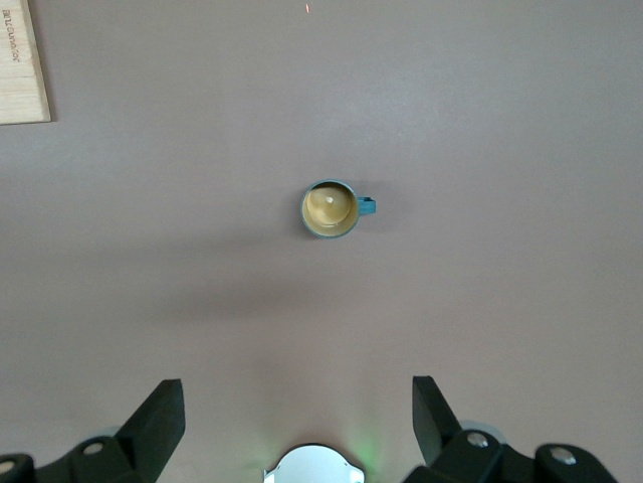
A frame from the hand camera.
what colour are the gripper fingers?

The gripper fingers are black.

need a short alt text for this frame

Overhead view of a mug on a plain surface

Estimate, in the real 3D scene, the distance from the point at <588, 228> to the cup near <331, 209>. Round it.

0.42 metres

Give me the depth of the point at <68, 273>. Round it.

0.66 metres

Report the depth value at the point at <588, 228>. Round it.

0.63 metres

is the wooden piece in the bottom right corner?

no, it's in the top left

distance from camera to the cup near <331, 209>? Round it.

0.63 metres

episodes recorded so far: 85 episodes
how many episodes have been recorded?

85 episodes have been recorded so far.

